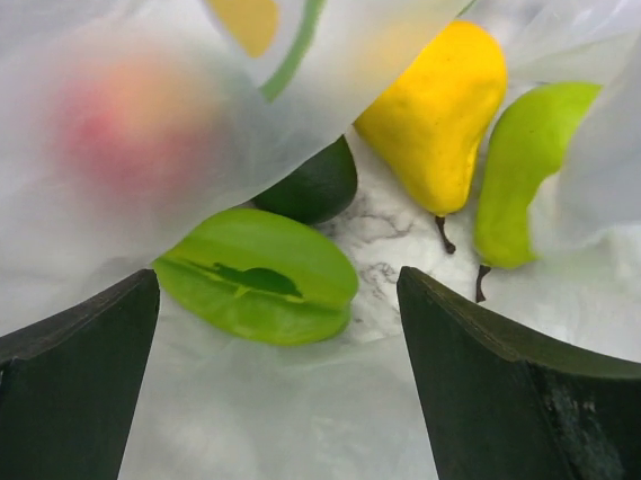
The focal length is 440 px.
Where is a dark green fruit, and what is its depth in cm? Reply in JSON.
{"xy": [317, 186], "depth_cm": 19.6}
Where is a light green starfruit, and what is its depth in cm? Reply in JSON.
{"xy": [258, 285], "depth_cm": 18.5}
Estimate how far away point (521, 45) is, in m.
0.26
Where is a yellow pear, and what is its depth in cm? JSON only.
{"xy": [435, 118], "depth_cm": 19.7}
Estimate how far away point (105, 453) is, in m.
0.11
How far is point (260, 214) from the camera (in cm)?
19.9
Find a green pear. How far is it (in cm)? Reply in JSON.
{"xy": [523, 169], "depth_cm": 19.0}
